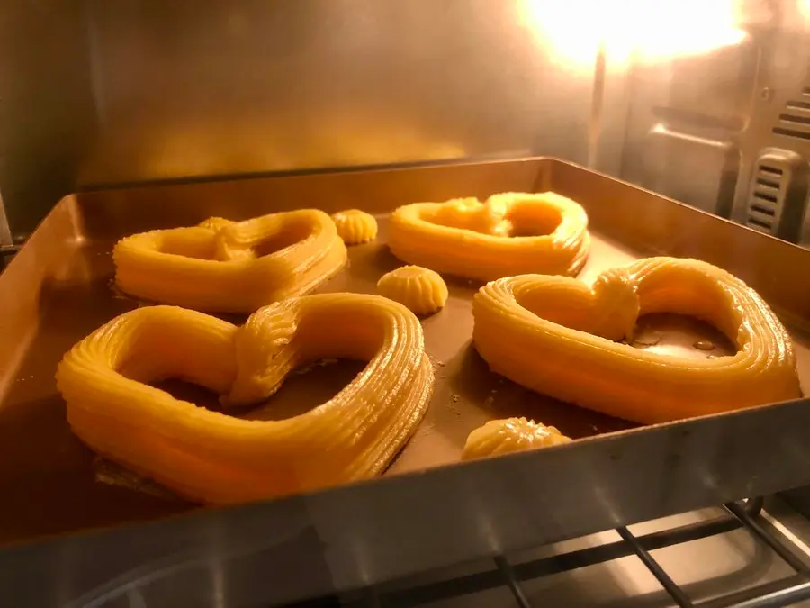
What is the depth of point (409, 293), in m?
0.253
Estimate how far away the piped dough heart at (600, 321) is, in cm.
20.8
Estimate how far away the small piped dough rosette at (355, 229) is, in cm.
30.8
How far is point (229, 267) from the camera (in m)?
0.264
